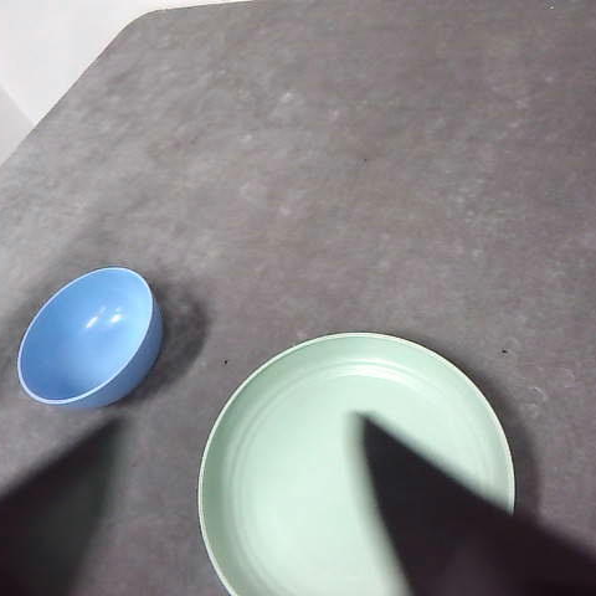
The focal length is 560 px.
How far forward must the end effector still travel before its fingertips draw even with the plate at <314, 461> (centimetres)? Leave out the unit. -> 21.2
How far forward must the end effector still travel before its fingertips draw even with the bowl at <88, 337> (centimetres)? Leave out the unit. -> 37.3
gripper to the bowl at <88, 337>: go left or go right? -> left
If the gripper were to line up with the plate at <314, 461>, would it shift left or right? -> right
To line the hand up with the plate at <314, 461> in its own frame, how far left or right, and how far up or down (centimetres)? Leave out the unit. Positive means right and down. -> (5.2, 17.2)
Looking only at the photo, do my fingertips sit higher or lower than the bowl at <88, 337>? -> lower
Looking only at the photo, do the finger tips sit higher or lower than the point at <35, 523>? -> higher
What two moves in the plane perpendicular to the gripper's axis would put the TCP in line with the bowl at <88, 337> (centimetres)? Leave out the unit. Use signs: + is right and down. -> (-14.0, 15.4)
